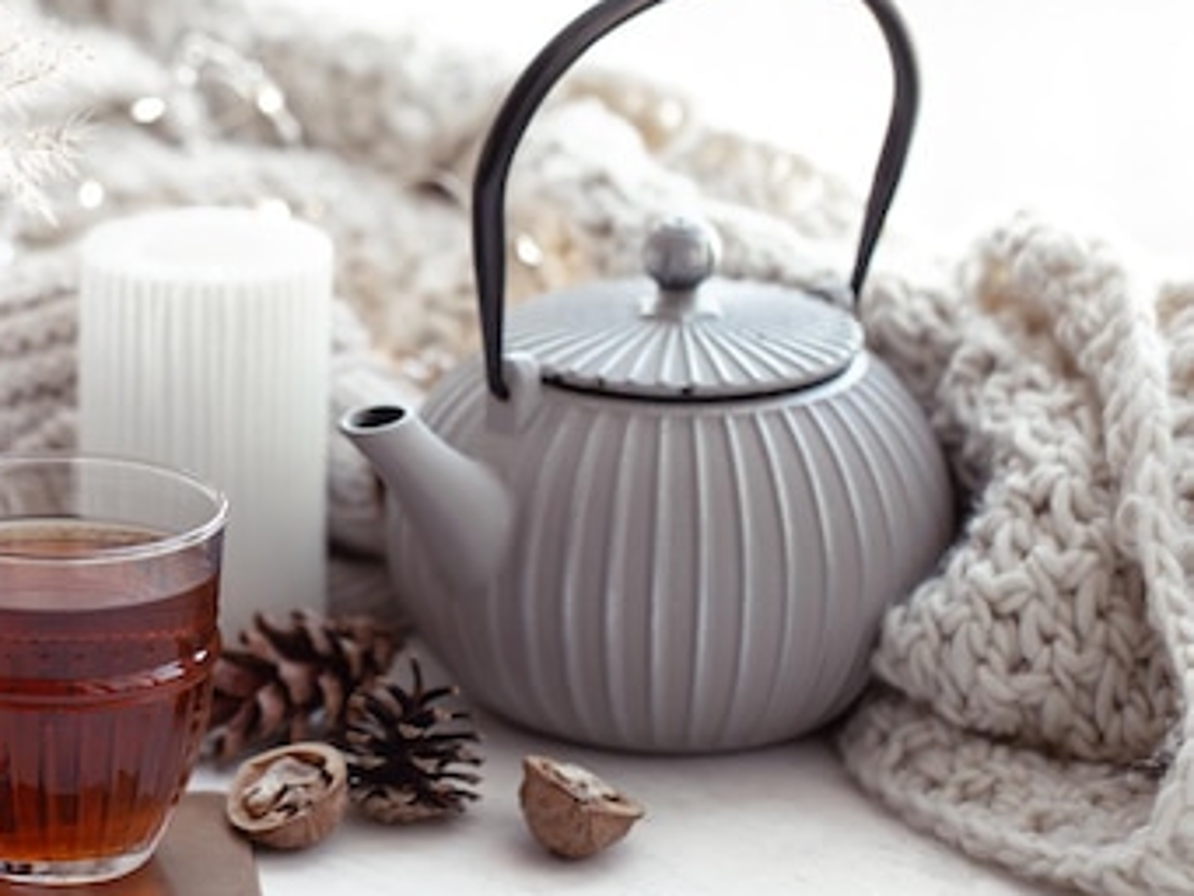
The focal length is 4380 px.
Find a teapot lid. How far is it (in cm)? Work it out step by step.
Location: (684, 330)
Endpoints: (509, 327), (863, 334)
Span in the image = sqrt((863 - 509)**2 + (334 - 327)**2) = 354 px
Real span ~ 9.0 cm
Distance = focal length * real span / span in the image = 4380 * 9.0 / 354 = 111.4 cm
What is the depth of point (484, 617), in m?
1.12
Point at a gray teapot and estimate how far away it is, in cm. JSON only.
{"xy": [663, 463], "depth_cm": 109.1}
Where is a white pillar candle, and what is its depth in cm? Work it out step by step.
Location: (218, 379)
Endpoints: (166, 211), (288, 610)
Span in the image = sqrt((288 - 166)**2 + (610 - 211)**2) = 417 px
Real span ~ 11.1 cm
Distance = focal length * real span / span in the image = 4380 * 11.1 / 417 = 116.6 cm
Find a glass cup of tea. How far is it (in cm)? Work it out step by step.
Location: (61, 649)
Endpoints: (43, 456), (82, 880)
Span in the image = sqrt((82 - 43)**2 + (880 - 456)**2) = 426 px
Real span ~ 10.1 cm
Distance = focal length * real span / span in the image = 4380 * 10.1 / 426 = 103.8 cm
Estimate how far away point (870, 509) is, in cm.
109.9
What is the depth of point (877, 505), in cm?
110.1
